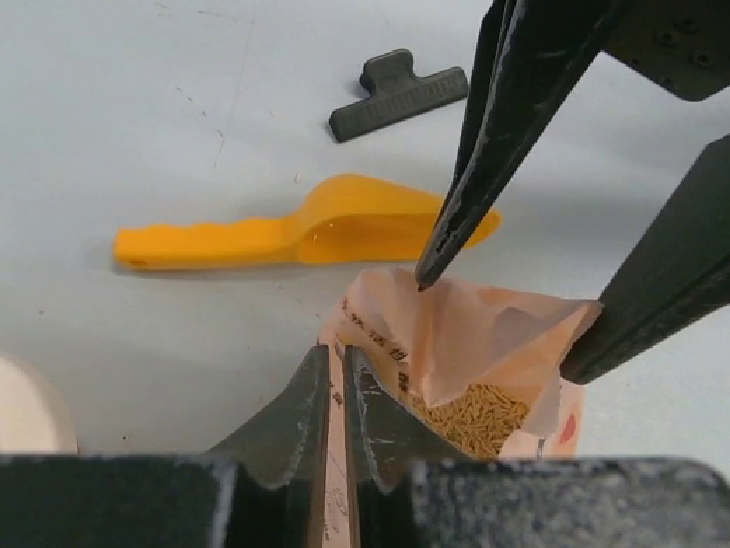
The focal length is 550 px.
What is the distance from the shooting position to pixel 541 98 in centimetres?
11.0

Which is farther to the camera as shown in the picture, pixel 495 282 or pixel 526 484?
pixel 495 282

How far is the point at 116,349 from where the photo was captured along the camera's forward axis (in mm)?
326

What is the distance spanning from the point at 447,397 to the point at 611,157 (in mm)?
299

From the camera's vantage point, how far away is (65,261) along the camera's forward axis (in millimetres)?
338

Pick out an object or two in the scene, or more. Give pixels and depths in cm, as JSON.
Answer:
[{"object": "clean litter", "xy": [478, 416], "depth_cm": 15.7}]

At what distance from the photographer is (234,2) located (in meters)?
0.40

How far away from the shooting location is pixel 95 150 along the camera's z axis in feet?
1.18

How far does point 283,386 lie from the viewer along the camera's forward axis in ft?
1.08

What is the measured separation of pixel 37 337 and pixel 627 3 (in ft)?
1.13

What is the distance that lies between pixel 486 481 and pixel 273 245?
293 mm

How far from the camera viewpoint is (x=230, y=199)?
1.174 feet

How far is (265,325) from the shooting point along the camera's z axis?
1.106 feet

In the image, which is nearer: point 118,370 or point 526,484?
point 526,484

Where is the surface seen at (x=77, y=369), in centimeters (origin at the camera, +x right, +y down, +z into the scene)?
(-17.4, 5.8, 32.0)

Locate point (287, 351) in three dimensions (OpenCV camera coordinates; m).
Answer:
(-0.048, 0.047, 0.334)

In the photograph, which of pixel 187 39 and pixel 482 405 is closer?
pixel 482 405

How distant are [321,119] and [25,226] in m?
0.21
